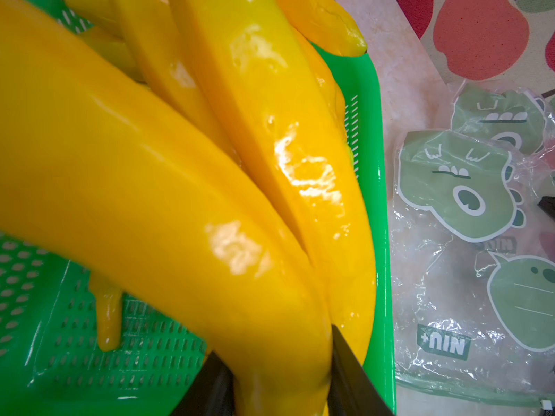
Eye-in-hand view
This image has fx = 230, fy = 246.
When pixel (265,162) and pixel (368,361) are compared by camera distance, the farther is pixel (368,361).
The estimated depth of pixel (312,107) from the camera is 2.7 inches.
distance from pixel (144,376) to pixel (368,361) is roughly 6.5 inches
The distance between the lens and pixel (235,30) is 2.4 inches.
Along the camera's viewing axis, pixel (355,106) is 9.2 inches out.
